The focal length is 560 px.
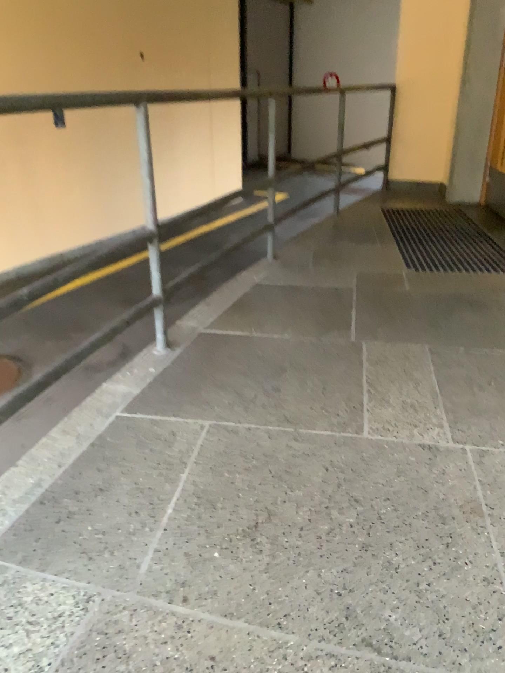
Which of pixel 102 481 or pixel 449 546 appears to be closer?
pixel 449 546

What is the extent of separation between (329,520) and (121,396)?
852 millimetres

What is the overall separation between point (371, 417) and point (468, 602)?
68cm

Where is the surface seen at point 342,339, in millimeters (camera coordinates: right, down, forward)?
(367, 41, 2287)

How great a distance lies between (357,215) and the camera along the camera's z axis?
4207 millimetres

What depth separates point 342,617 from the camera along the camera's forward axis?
1.09 m

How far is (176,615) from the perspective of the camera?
1.10 metres

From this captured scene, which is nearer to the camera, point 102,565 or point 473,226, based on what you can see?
point 102,565

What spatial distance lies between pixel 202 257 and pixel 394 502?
4.76 feet

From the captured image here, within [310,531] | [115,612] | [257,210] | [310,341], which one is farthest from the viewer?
[257,210]

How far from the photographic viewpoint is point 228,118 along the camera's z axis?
8.15 ft

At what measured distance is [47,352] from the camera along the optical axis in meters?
4.46

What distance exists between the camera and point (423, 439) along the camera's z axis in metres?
1.65

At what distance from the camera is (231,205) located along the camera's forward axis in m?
2.67

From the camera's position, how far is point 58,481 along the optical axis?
1.49 metres

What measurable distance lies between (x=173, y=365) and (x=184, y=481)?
660mm

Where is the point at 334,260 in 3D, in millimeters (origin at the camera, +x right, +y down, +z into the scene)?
(491, -410, 3352)

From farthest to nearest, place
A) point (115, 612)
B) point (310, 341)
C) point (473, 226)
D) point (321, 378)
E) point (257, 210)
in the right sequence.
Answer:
point (473, 226), point (257, 210), point (310, 341), point (321, 378), point (115, 612)

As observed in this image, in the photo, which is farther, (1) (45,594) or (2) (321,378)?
(2) (321,378)

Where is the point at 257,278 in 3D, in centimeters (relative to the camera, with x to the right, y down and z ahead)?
(3, -27, 301)

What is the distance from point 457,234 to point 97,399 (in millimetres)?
2961

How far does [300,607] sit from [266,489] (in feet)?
1.21

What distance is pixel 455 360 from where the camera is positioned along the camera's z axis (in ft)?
6.91
